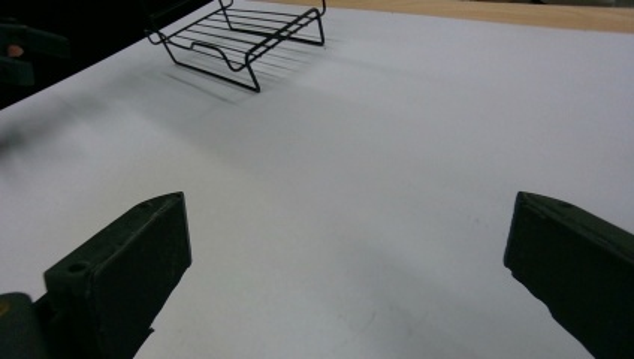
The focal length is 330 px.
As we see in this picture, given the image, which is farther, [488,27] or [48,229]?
[488,27]

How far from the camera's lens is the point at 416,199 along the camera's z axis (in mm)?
206

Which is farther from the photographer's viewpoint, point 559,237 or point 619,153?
point 619,153

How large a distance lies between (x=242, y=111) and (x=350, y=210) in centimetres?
17.5

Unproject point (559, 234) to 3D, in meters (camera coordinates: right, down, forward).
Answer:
(0.055, 0.012, 0.073)

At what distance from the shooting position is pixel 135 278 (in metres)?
0.068

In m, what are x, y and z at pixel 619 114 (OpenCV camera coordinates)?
(0.201, -0.043, 0.214)

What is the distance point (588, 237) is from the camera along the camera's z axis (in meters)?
0.066

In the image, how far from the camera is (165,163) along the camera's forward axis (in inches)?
11.68

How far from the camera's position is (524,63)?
0.276 m

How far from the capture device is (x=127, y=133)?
1.159 feet

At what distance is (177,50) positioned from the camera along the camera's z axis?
50.2 centimetres

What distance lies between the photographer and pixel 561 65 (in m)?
0.263

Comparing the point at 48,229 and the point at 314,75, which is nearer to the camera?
the point at 48,229

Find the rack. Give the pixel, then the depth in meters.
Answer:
(241, 36), 0.474 meters

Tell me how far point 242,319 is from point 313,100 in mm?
205

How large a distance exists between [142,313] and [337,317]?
115 mm

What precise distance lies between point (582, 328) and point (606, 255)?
1.8 cm
